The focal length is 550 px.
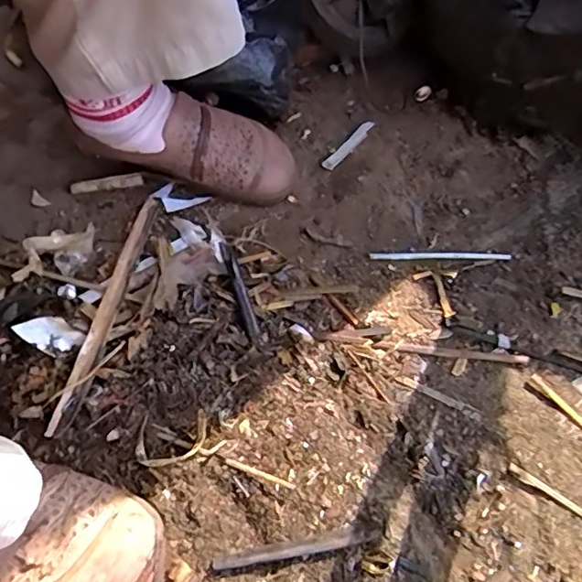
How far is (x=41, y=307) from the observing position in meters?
0.481

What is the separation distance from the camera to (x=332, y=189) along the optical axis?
1.763 ft

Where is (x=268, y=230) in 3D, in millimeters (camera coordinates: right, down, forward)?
(-21, -57, 515)

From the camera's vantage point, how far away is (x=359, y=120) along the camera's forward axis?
1.909 feet

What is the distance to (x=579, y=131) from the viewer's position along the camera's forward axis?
0.551 meters

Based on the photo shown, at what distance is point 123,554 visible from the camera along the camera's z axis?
0.355m

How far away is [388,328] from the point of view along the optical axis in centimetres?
45.9

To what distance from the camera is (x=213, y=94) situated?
53.5 centimetres

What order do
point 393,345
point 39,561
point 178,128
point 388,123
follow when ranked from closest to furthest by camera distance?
point 39,561, point 393,345, point 178,128, point 388,123

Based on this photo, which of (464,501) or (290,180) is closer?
(464,501)

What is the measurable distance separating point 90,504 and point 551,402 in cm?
34.6

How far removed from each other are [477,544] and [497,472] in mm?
53

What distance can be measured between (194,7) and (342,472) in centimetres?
34.8

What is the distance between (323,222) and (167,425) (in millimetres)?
229

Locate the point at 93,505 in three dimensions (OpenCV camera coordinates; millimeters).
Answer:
(-130, 142, 364)

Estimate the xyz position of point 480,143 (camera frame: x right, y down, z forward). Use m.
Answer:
(0.192, -0.150, 0.560)

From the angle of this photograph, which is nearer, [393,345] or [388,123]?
[393,345]

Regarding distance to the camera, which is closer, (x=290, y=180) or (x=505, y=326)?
(x=505, y=326)

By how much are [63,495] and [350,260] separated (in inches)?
11.52

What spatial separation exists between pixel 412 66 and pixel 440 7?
64mm

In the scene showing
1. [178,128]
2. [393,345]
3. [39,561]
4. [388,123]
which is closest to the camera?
[39,561]

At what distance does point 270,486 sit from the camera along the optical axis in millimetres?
391

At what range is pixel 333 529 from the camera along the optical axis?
382mm
